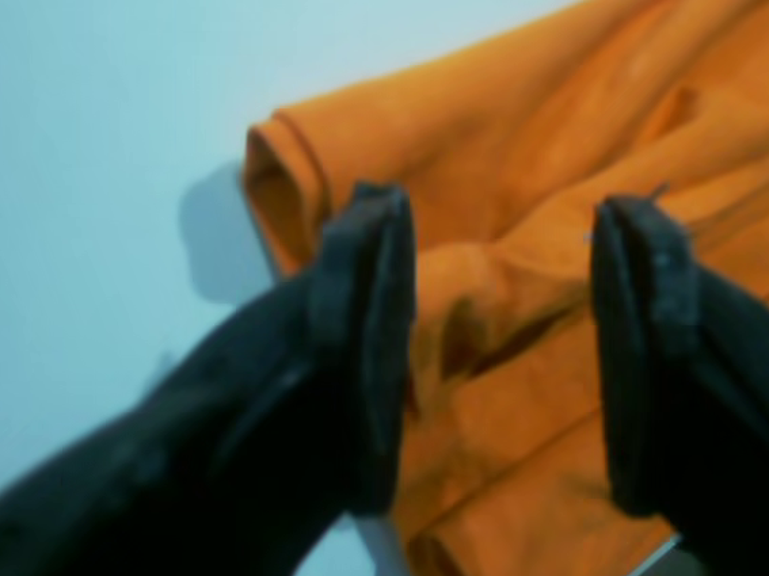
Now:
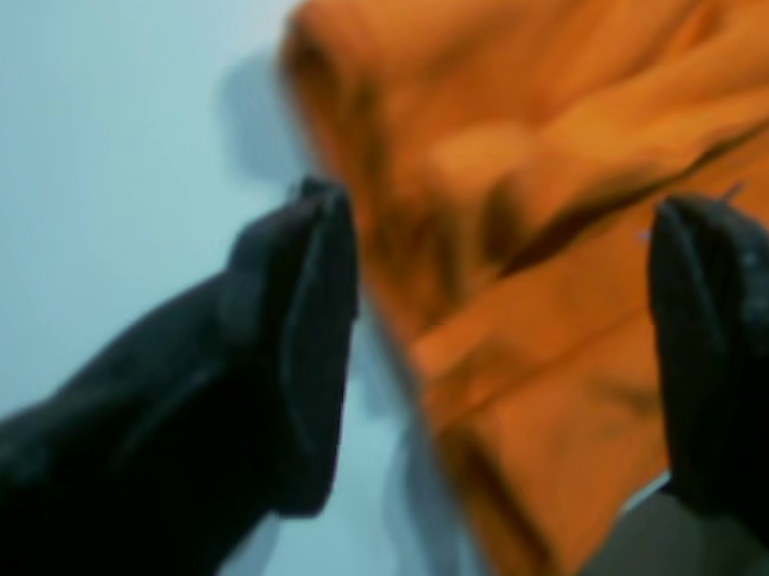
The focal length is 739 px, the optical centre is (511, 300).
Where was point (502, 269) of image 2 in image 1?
[470, 372]
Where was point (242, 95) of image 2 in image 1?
[199, 217]
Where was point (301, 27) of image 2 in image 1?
[266, 143]
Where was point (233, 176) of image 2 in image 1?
[188, 300]
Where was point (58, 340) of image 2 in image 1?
hidden
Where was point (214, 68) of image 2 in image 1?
[165, 192]
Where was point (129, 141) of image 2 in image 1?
[75, 273]
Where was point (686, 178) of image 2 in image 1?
hidden
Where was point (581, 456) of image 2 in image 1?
[559, 557]
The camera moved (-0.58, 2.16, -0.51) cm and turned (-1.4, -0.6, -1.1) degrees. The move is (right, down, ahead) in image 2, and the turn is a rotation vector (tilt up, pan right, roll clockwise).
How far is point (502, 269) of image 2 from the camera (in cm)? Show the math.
Match in image 1: (470, 372)
Lens distortion: small
Corrected for the turn = (470, 372) rotated by (1.4, 0.6, 1.1) degrees = (477, 353)
Parallax in y = 353 - 269 = 84 px
Pixels from centre = 353 - 300 = 53 px
Depth = (focal length · move down - pixels from centre · move ahead) / parallax = (739 · 2.16 - 53 · (-0.51)) / 84 = (1596.24 - (-27.03)) / 84 = 1623.27 / 84 = 19.3 cm
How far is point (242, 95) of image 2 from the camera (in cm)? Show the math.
Match in image 1: (199, 217)
Lens distortion: small
Corrected for the turn = (199, 217) rotated by (1.4, 0.6, 1.1) degrees = (209, 193)
Parallax in y = 193 - 95 = 98 px
Pixels from centre = 193 - 300 = -107 px
Depth = (focal length · move down - pixels from centre · move ahead) / parallax = (739 · 2.16 - (-107) · (-0.51)) / 98 = (1596.24 - 54.57) / 98 = 1541.67 / 98 = 15.7 cm
